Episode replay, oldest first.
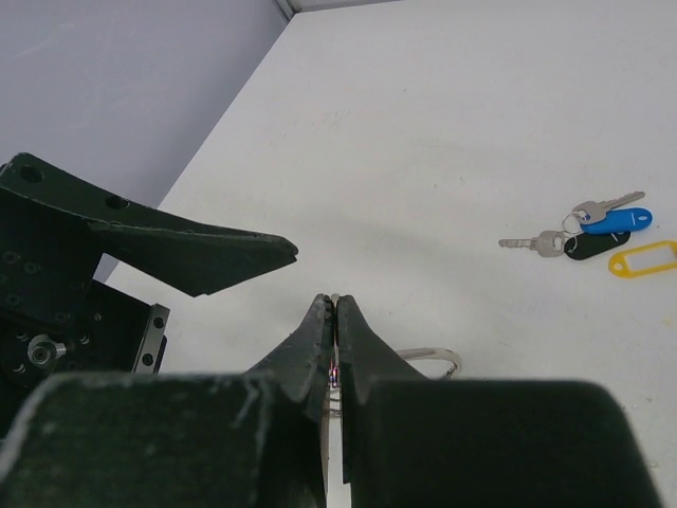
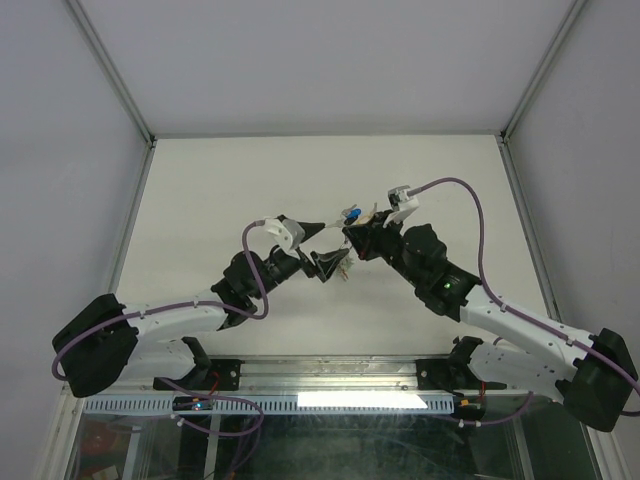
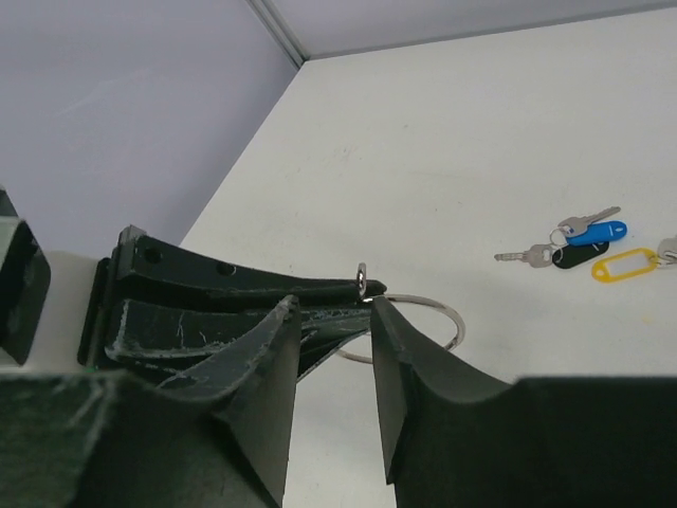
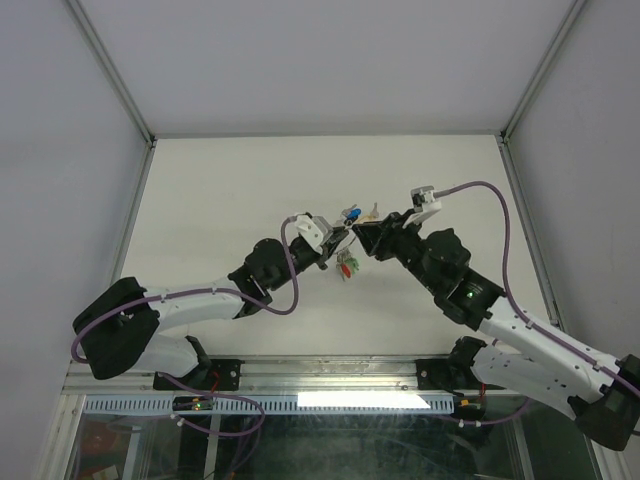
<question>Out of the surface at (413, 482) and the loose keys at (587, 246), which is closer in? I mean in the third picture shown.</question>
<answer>The surface at (413, 482).</answer>
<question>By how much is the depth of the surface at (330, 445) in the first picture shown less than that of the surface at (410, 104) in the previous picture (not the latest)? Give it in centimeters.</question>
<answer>52.4 cm.</answer>
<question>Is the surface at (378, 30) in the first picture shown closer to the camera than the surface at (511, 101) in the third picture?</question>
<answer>No.</answer>
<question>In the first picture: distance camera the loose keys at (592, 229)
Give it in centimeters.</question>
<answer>33.1 cm.</answer>
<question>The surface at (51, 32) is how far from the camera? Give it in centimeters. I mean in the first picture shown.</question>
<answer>56.6 cm.</answer>
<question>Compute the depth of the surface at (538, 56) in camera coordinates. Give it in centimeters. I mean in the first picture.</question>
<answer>44.8 cm.</answer>
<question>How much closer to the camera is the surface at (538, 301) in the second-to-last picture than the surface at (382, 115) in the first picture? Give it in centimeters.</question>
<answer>15.7 cm.</answer>
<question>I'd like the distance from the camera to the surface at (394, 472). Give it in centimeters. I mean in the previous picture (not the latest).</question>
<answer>9.2 cm.</answer>
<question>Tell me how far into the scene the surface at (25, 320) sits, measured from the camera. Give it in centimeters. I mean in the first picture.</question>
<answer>15.9 cm.</answer>
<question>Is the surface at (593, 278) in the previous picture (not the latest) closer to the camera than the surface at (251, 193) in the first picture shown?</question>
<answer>Yes.</answer>
